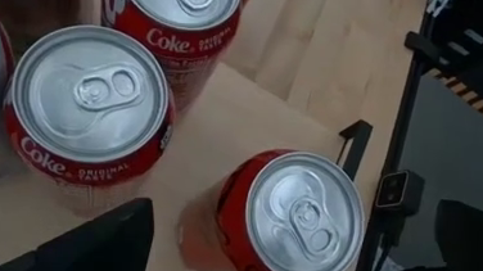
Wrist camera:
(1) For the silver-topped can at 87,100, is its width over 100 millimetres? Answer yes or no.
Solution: No
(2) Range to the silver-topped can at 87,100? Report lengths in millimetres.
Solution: 152
